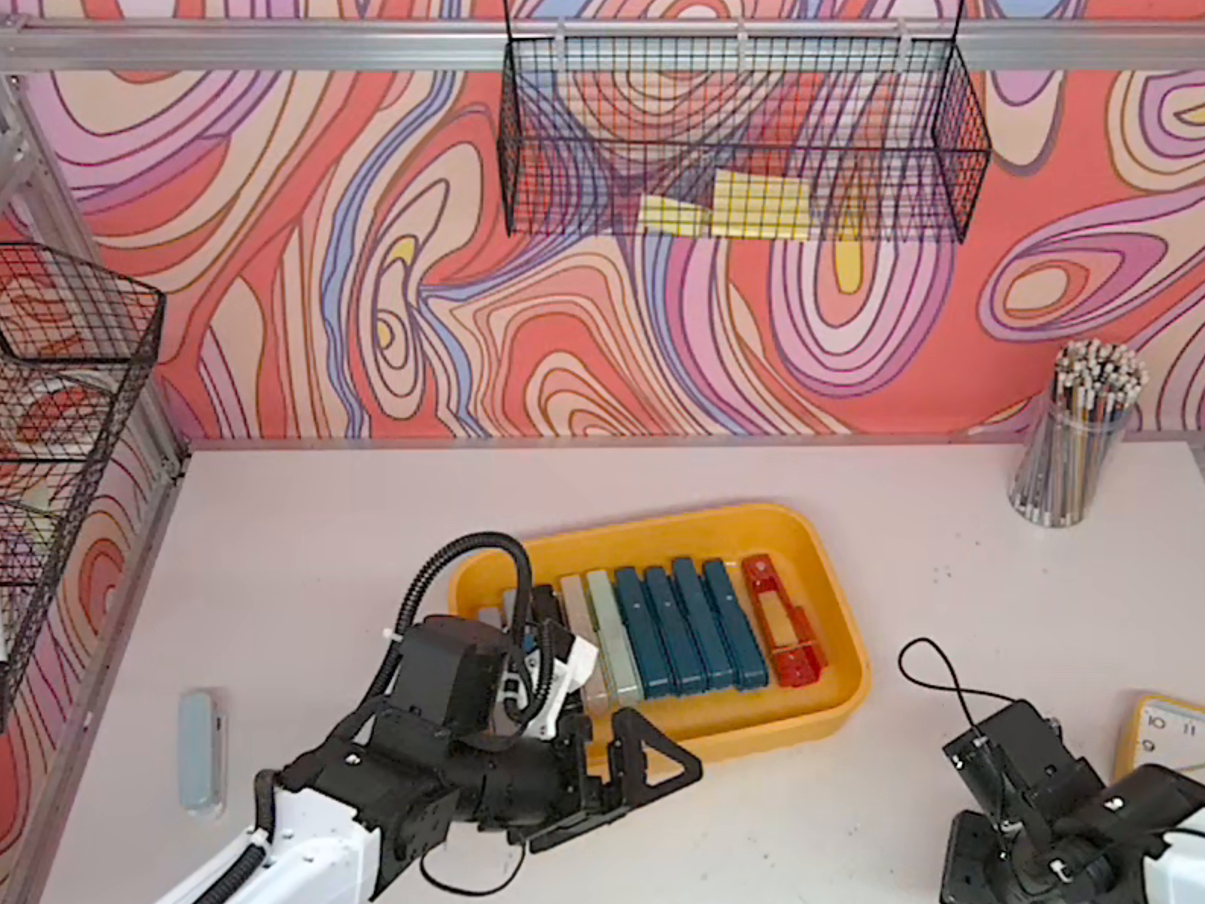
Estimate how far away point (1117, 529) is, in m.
1.165
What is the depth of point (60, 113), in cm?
96.8
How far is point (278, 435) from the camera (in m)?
1.260
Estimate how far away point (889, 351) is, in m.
1.190
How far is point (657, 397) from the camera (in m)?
1.236
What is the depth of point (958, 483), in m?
1.240
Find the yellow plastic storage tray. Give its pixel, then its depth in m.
(813, 547), 1.055 m
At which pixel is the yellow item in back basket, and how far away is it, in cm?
(766, 207), 94.0 cm
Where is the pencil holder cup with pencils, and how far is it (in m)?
(1096, 385), 1.026 m
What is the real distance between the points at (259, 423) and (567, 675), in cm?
65.0
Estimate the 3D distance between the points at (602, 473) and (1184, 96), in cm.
67.3
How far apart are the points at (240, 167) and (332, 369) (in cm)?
24.0
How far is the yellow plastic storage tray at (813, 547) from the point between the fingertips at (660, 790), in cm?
34.3
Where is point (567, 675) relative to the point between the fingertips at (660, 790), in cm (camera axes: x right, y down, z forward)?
-6.5, -8.5, -2.1
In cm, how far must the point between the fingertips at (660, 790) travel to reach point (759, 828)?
17.4
